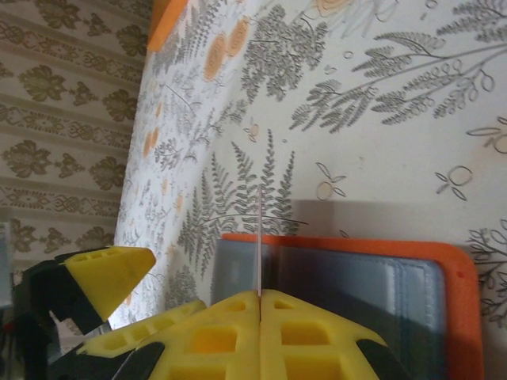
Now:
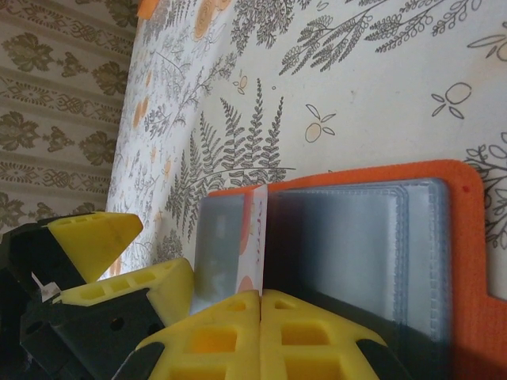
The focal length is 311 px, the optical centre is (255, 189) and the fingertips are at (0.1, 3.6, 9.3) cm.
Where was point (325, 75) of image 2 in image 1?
[334, 137]
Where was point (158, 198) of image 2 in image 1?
[169, 231]
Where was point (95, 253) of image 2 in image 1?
[110, 288]
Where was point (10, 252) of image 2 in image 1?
[32, 294]
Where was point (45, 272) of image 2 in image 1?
[62, 309]
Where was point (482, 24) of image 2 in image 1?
[479, 115]
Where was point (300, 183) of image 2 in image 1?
[312, 242]
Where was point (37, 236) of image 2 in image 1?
[55, 274]
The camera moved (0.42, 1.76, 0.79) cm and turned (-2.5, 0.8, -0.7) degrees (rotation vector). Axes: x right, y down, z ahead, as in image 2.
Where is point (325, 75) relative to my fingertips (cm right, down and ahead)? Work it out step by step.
Same point in image 1: (334, 137)
Lens distortion: small
Corrected for the turn = (334, 137) rotated by (2.5, -0.8, 0.7) degrees = (331, 124)
Disparity in y = 124 - 75 = 49 px
Pixels from centre = 124 - 189 = -65 px
Depth = (focal length * move down - pixels from centre * move ahead) / disparity = (311 * 1.76 - (-65) * 0.79) / 49 = (547.36 - (-51.35)) / 49 = 598.71 / 49 = 12.2 cm
Right of the camera = (x - centre x) * depth / focal length = (325 - 255) * 12.2 / 311 = 2.7 cm
Down from the camera = (y - centre y) * depth / focal length = (75 - 189) * 12.2 / 311 = -4.5 cm
Offset = (right, down, depth) - fingertips = (2.7, -4.5, 12.2) - (0.1, 3.6, 9.3) = (2.6, -8.1, 2.9) cm
Would closing now pinch that exact spot? no
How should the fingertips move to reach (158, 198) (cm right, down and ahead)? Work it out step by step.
Same point in image 1: (169, 231)
Lens distortion: small
Corrected for the turn = (169, 231) rotated by (2.5, -0.8, 0.7) degrees = (164, 216)
Disparity in y = 216 - 198 = 18 px
Pixels from centre = 216 - 189 = 27 px
Depth = (focal length * move down - pixels from centre * move ahead) / disparity = (311 * 1.76 - 27 * 0.79) / 18 = (547.36 - 21.33) / 18 = 526.03 / 18 = 29.2 cm
Right of the camera = (x - centre x) * depth / focal length = (158 - 255) * 29.2 / 311 = -9.1 cm
Down from the camera = (y - centre y) * depth / focal length = (198 - 189) * 29.2 / 311 = 0.8 cm
Offset = (right, down, depth) - fingertips = (-9.1, 0.8, 29.2) - (0.1, 3.6, 9.3) = (-9.2, -2.8, 19.9) cm
Would closing now pinch that exact spot? no
